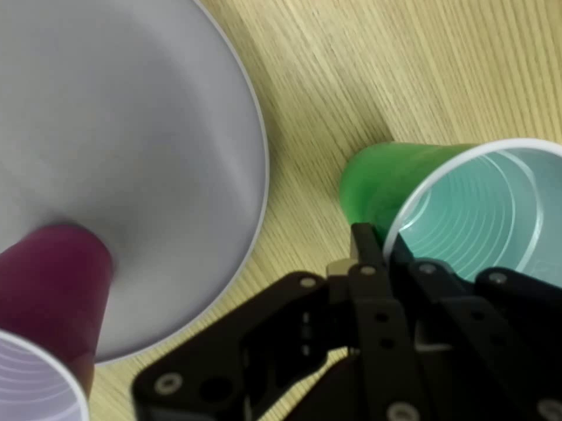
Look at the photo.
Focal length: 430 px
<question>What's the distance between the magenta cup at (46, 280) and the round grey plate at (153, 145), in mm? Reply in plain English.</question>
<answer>distance from the magenta cup at (46, 280) to the round grey plate at (153, 145) is roughly 98 mm</answer>
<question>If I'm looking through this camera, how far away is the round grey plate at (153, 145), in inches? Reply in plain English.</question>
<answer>Relative to the camera, the round grey plate at (153, 145) sits at a depth of 10.2 in.</answer>
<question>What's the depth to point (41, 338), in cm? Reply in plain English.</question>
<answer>Measured from the camera, point (41, 338) is 16.3 cm away.</answer>
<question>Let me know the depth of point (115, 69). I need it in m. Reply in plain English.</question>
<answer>Relative to the camera, point (115, 69) sits at a depth of 0.242 m.</answer>
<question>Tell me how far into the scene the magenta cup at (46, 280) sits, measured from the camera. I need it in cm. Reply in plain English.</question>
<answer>The camera sees the magenta cup at (46, 280) at a depth of 19.7 cm.</answer>
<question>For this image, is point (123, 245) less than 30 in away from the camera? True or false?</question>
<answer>True</answer>
